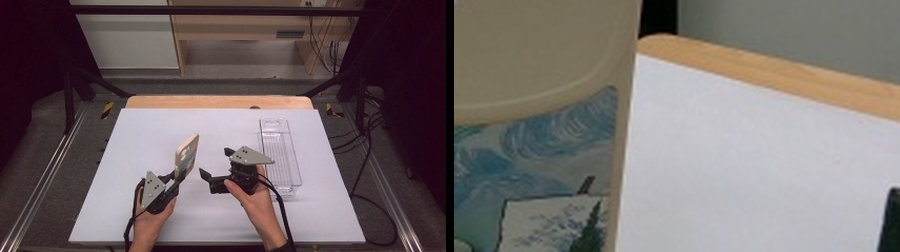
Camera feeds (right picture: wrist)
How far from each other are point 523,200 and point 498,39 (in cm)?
5.3

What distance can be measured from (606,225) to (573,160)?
3.0 centimetres

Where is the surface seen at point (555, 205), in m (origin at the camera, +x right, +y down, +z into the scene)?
(-0.037, 0.024, 0.162)

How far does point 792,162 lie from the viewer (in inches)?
16.23

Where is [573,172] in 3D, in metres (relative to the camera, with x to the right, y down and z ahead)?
(-0.030, 0.014, 0.156)

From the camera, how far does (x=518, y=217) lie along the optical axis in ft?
0.526

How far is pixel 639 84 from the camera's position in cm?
53.5

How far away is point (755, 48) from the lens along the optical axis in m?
1.810

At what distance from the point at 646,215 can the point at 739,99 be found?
0.172m

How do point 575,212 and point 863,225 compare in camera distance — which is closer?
point 575,212

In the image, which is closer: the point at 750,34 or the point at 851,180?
the point at 851,180

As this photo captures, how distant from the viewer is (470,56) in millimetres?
127

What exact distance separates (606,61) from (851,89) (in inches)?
17.30

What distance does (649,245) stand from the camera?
1.111 feet

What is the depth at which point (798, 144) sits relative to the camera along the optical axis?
431 millimetres

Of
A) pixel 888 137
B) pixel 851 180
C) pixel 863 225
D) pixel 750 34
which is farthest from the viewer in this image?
pixel 750 34

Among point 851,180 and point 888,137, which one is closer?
point 851,180

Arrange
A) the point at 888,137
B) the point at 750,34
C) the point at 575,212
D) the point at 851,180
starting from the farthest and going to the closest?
the point at 750,34, the point at 888,137, the point at 851,180, the point at 575,212

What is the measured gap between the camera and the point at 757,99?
1.627 ft

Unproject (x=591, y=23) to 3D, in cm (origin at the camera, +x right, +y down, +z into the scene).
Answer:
(-2.1, -2.4, 13.2)

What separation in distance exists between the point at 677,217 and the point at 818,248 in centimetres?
8.6

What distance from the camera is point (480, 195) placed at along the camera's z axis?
0.151 meters

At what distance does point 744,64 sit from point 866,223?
281 mm
